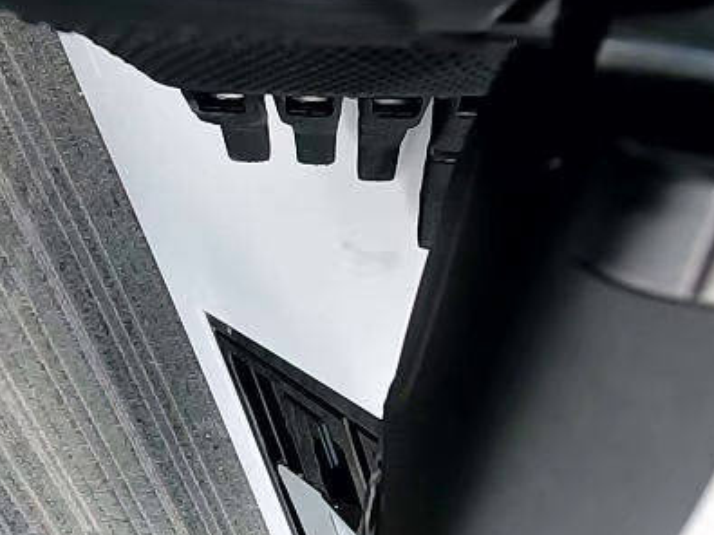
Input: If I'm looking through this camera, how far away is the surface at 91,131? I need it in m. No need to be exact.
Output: 0.56 metres
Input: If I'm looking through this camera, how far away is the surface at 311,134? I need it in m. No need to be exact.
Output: 0.15 metres
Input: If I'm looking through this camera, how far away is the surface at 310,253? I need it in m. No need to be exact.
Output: 0.29 metres
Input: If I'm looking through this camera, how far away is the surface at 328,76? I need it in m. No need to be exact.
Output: 0.08 metres
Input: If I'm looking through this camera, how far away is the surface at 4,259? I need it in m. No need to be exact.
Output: 0.54 metres
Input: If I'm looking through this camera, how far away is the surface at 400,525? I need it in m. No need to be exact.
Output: 0.05 metres
